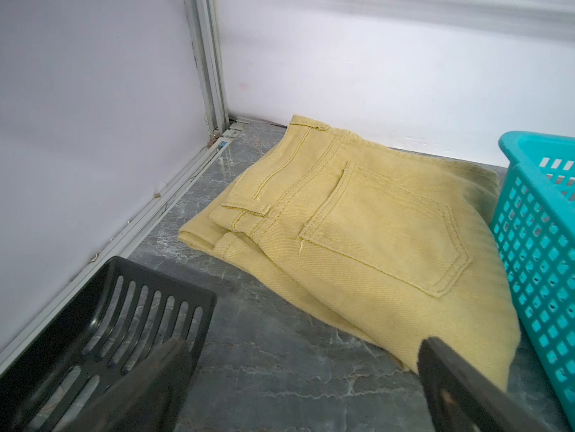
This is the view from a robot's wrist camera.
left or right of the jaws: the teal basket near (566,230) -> Measured against the claw, the teal basket near (566,230) lies right.
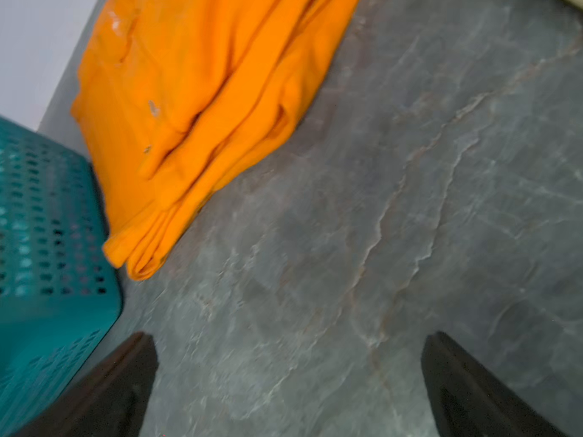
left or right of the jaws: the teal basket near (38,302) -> Measured against the claw, the teal basket near (38,302) lies left.
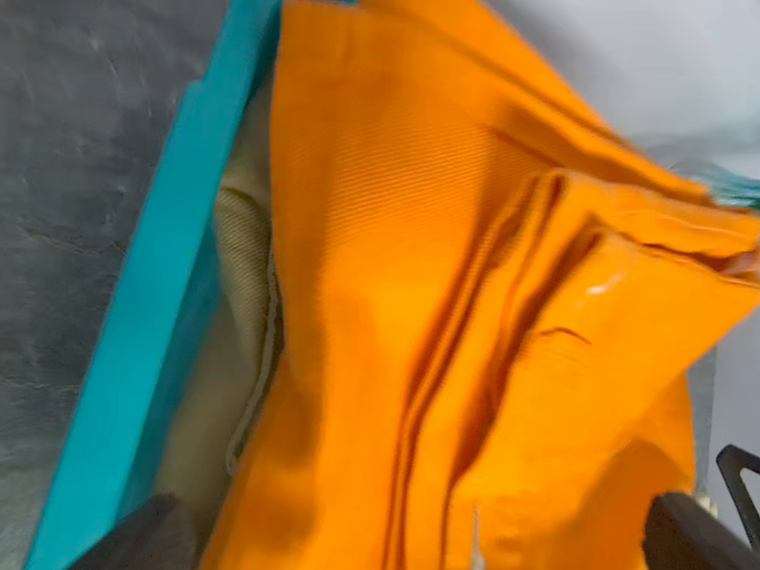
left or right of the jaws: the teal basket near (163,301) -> Measured against the claw, the teal basket near (163,301) lies left.
